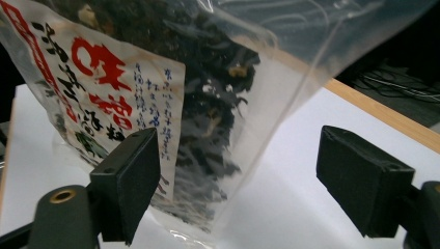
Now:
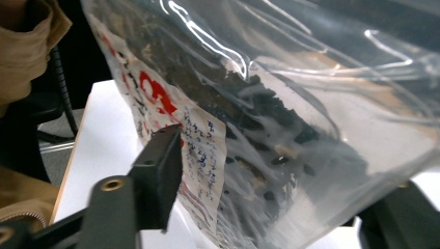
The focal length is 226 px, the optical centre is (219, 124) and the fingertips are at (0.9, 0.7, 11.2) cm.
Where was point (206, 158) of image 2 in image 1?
[159, 115]
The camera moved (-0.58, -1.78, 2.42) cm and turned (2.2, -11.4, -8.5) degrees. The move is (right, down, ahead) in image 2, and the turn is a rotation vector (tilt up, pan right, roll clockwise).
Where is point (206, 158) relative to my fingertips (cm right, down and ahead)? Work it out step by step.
Match in image 1: (159, 115)
Lens distortion: small
Corrected for the turn = (159, 115) rotated by (-2.2, 11.4, 8.5) degrees = (206, 119)
Shift in y = 119 - 158 = -39 px
Pixels from centre = 119 - 124 = -5 px
Depth = (focal length * move down - pixels from centre * move ahead) / shift = (226 * (-1.78) - (-5) * 2.42) / (-39) = (-402.28 - (-12.1)) / (-39) = -390.18 / (-39) = 10.0 cm
Right of the camera = (x - centre x) * depth / focal length = (206 - 219) * 10.0 / 226 = -0.6 cm
Down from the camera = (y - centre y) * depth / focal length = (158 - 124) * 10.0 / 226 = 1.5 cm
From the fingertips = (right, down, depth) - fingertips = (-0.6, 1.5, 10.0) - (0.9, 0.7, 11.2) = (-1.5, 0.8, -1.2) cm
Between the fingers? yes
